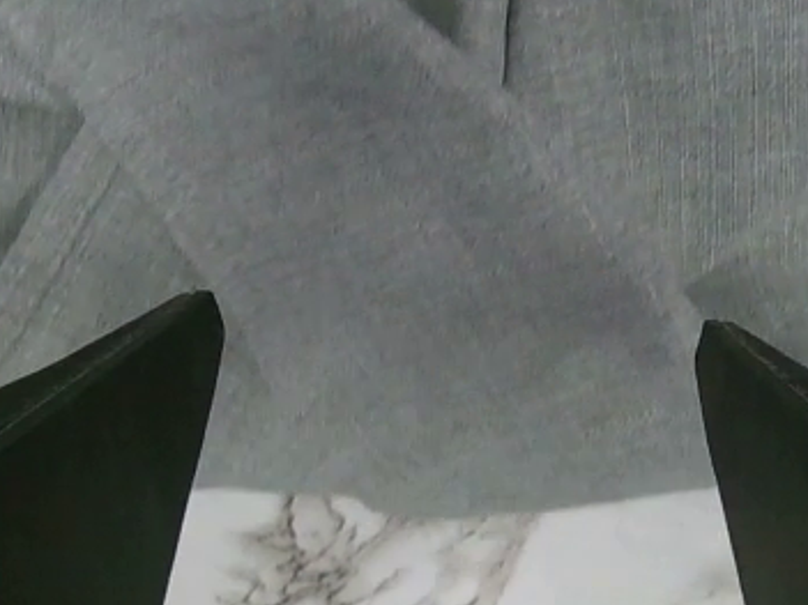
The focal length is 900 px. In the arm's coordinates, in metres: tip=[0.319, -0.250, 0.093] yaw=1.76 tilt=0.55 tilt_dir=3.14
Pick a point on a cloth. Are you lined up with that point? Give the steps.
Cloth: pixel (468, 166)
Where the gripper would land: (439, 284)
Offset right in the image: about 0.006 m
Offset up in the image: about 0.024 m
Image right, in the arm's axes = (cos(yaw), sin(yaw)) = (cos(1.76), sin(1.76)) = (-0.188, 0.982)
Image up, in the arm's axes = (-sin(yaw), cos(yaw)) = (-0.982, -0.188)
Move = offset right * image right + offset up * image up = 0.006 * (-0.188, 0.982) + 0.024 * (-0.982, -0.188) = (-0.025, 0.001) m
Goal = tip + move = (0.319, -0.250) + (-0.025, 0.001) = (0.294, -0.249) m
Length of the move = sqrt((-0.025)^2 + 0.001^2) = 0.025 m
Lined up (within 0.02 m)? 0.025 >= 0.02, so no
